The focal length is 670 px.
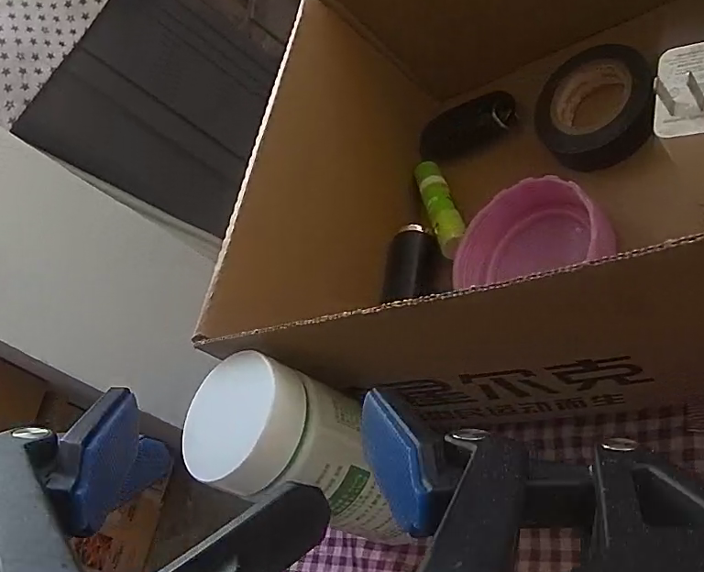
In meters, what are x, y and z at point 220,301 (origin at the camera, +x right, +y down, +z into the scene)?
(-0.051, 0.006, 0.266)

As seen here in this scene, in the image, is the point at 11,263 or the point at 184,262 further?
the point at 184,262

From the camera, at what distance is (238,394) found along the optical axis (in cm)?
23.4

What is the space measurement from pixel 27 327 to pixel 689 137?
0.87m

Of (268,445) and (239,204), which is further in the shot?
(239,204)

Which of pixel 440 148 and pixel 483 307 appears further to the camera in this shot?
pixel 440 148

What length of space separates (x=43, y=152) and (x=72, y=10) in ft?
0.83

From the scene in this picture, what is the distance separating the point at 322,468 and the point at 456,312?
0.08 metres

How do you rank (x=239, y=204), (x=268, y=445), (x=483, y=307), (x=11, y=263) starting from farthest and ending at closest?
1. (x=11, y=263)
2. (x=239, y=204)
3. (x=268, y=445)
4. (x=483, y=307)

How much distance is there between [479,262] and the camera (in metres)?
0.31

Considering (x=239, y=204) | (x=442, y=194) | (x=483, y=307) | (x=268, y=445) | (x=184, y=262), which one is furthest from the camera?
(x=184, y=262)

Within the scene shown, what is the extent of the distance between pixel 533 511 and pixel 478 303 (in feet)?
0.29

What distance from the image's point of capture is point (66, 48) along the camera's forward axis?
39.21 inches

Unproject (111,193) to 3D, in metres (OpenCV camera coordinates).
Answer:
(-0.398, -0.152, 1.084)

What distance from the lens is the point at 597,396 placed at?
0.742 ft

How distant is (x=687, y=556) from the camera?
2.58 inches

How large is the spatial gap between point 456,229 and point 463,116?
2.83 inches

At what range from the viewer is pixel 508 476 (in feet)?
0.29

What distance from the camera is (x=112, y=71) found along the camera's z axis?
107.3cm

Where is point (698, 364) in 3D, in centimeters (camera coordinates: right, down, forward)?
(10.5, 2.5, 18.8)

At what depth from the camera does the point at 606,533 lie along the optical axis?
0.234 feet

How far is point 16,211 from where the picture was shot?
872 millimetres

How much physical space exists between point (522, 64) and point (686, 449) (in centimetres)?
23.1
